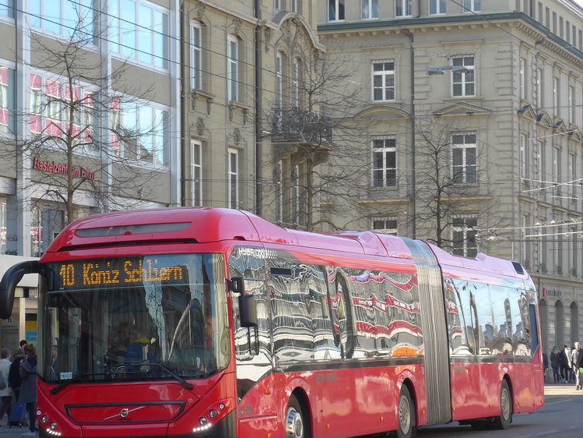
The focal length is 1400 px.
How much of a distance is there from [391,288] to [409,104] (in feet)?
161

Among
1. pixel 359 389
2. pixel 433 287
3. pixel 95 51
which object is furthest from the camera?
pixel 95 51

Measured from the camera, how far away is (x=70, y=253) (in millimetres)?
16669

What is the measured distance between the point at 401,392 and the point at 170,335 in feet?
21.7

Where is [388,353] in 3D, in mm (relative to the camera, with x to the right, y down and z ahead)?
(1448, 2015, 21093)

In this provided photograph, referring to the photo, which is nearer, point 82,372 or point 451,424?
point 82,372

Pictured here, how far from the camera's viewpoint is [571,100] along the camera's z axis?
259 feet

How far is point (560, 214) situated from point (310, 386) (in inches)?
2351

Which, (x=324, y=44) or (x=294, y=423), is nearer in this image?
(x=294, y=423)

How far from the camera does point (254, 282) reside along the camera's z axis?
669 inches

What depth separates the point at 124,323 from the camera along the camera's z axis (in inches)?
640

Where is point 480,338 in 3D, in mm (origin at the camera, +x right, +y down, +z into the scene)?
(3439, 2175, 25643)

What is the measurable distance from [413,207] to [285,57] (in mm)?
14605

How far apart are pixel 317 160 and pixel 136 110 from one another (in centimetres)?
949

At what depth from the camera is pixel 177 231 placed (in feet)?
54.0

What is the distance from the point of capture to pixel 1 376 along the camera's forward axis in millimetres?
28976

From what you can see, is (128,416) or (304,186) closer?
(128,416)

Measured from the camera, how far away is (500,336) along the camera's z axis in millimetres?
26914

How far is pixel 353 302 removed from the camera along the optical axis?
1996cm

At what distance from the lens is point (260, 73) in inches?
1793

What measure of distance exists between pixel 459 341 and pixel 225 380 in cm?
917

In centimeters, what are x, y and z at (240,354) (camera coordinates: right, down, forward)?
(-59, 159, 1638)

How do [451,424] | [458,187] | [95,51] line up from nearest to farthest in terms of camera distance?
[451,424], [95,51], [458,187]
